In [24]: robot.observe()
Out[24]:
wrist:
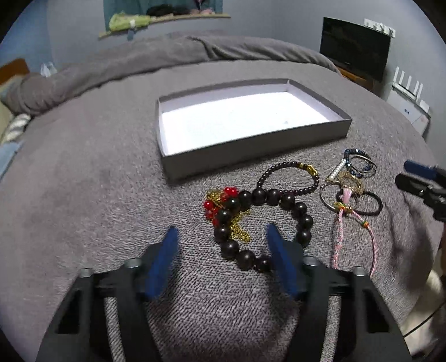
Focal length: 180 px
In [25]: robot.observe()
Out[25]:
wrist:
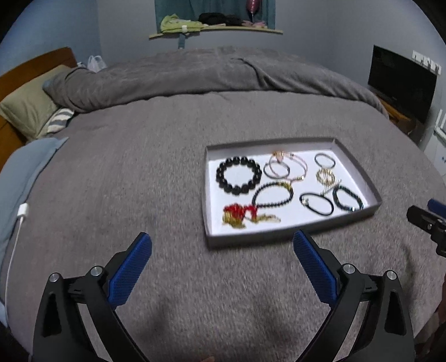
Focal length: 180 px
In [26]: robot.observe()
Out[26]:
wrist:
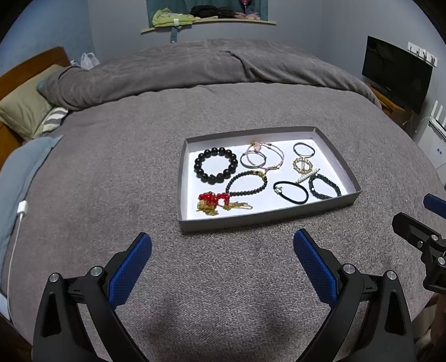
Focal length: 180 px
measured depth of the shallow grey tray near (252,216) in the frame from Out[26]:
22.6 centimetres
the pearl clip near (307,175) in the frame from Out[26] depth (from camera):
29.6 centimetres
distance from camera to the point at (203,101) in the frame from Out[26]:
53.4 centimetres
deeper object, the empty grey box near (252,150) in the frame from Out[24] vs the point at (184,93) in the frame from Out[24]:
the point at (184,93) in the frame from Out[24]
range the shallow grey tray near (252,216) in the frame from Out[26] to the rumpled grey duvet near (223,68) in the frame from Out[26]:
64.3 centimetres
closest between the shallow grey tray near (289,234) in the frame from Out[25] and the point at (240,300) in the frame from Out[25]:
the point at (240,300) in the frame from Out[25]
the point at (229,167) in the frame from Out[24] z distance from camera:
20.5 centimetres
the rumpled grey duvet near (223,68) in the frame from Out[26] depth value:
62.1 centimetres
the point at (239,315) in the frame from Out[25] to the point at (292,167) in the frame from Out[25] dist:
27.2 centimetres
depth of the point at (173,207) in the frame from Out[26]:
28.0 centimetres
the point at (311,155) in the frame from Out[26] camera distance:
33.4 centimetres
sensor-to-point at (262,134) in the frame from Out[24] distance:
18.5 centimetres
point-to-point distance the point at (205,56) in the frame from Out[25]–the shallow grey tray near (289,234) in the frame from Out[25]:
104.6 centimetres
